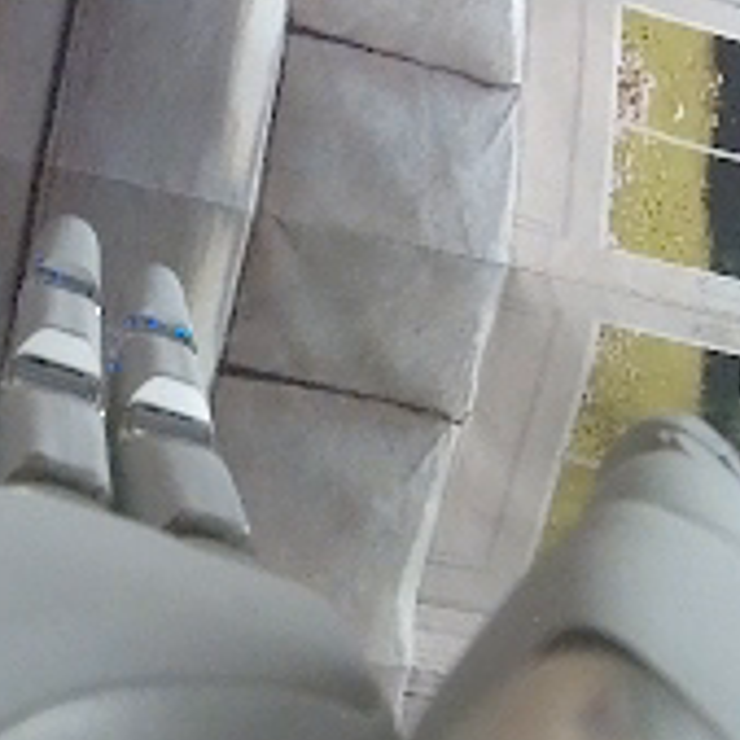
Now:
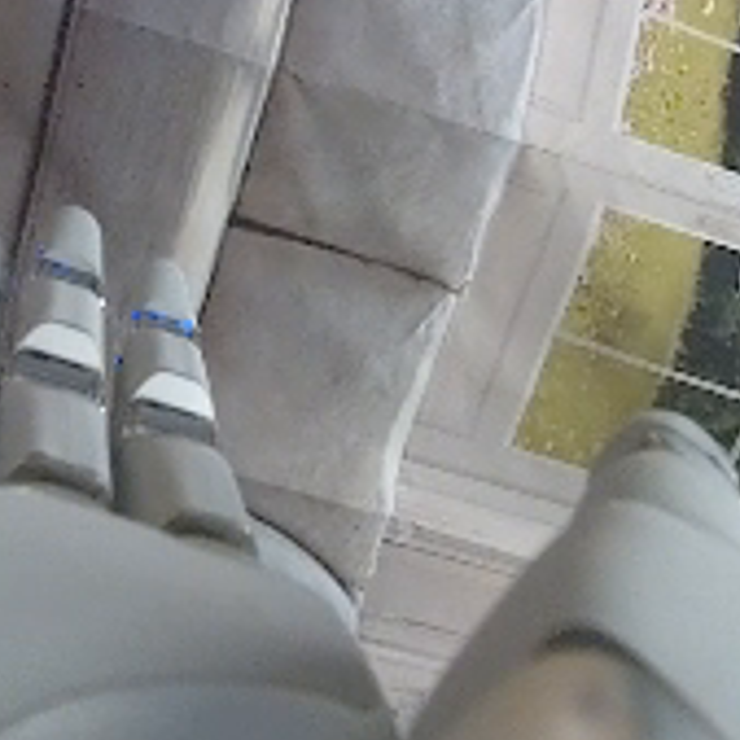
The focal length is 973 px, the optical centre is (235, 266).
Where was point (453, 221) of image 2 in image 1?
[448, 350]
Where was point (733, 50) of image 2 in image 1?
[707, 153]
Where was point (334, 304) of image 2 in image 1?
[333, 446]
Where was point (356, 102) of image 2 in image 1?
[340, 238]
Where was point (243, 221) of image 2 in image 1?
[232, 368]
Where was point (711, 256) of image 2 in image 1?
[712, 363]
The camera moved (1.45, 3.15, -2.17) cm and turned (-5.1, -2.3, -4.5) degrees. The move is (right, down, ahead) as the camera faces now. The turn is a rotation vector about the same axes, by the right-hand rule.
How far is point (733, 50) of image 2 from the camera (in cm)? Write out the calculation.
Match in image 1: (707, 153)
Lens distortion: small, but non-square pixels can throw off triangulation
Estimated depth ≈ 61.6 cm
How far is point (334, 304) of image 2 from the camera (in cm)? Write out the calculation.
Match in image 1: (333, 446)
Lens distortion: small, but non-square pixels can throw off triangulation
Estimated depth ≈ 61.3 cm
